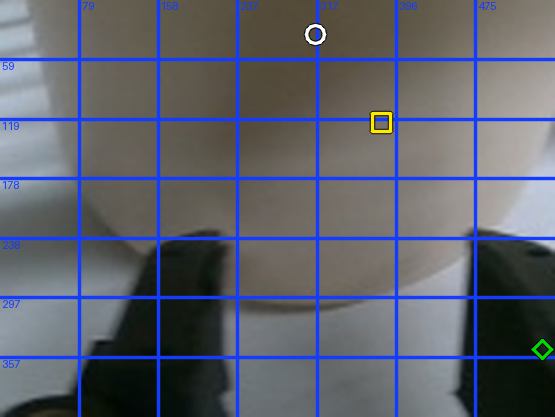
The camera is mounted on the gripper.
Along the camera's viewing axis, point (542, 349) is 7.6 centimeters out.
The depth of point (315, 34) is 8.7 centimeters.
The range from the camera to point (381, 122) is 9.9 centimeters.
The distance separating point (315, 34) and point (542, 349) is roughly 4.0 centimeters.
